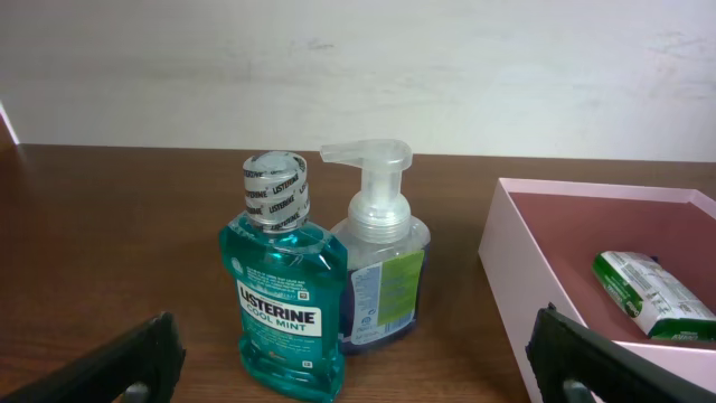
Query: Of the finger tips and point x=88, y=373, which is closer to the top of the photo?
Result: The finger tips.
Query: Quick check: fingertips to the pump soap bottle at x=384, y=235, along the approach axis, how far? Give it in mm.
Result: 127 mm.
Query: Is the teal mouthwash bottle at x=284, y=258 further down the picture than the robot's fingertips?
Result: No.
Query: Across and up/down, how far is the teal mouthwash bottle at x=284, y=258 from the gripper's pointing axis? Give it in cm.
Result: Left: 3.7 cm, then down: 3.5 cm.
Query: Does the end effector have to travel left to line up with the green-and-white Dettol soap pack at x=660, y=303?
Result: No.
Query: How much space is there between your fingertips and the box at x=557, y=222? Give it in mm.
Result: 340 mm.
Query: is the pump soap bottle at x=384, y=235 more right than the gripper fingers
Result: Yes.
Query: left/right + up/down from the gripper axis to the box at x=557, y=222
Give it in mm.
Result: Right: 202 mm, then down: 108 mm.
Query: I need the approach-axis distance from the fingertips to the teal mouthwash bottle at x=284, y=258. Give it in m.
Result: 0.084 m.
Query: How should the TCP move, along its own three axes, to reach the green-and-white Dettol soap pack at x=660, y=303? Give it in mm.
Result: Right: 250 mm, then down: 135 mm, then forward: 160 mm.
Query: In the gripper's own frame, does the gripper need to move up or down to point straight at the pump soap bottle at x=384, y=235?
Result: Down.
